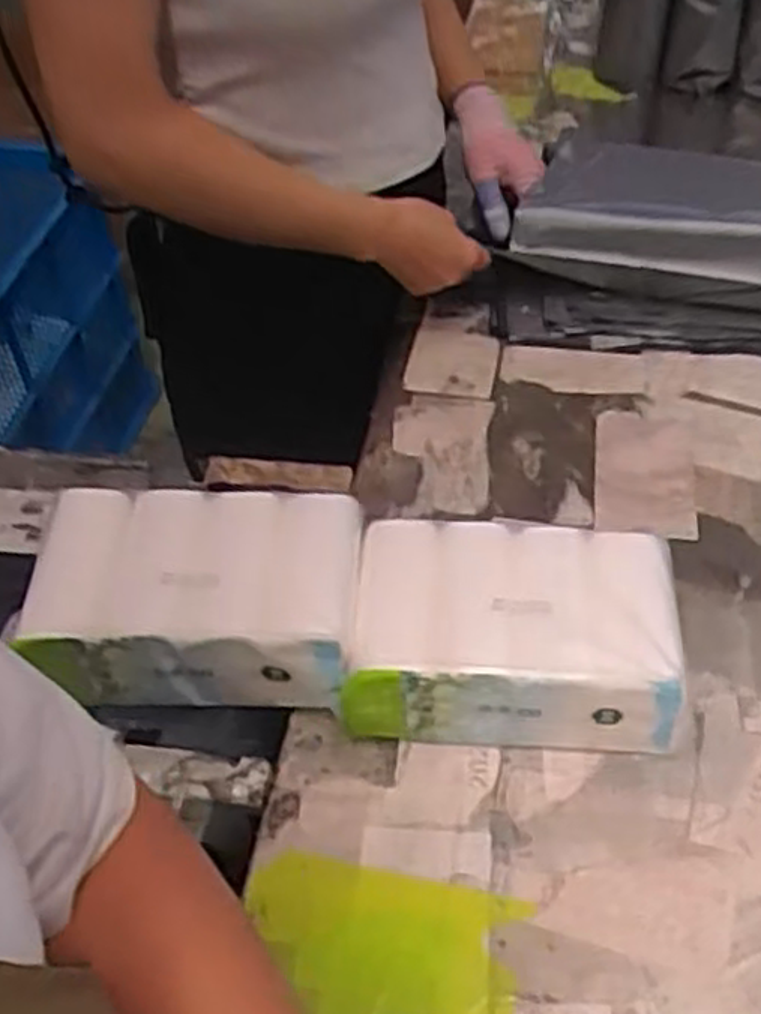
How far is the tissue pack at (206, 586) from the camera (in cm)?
70.9
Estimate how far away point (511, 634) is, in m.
0.652
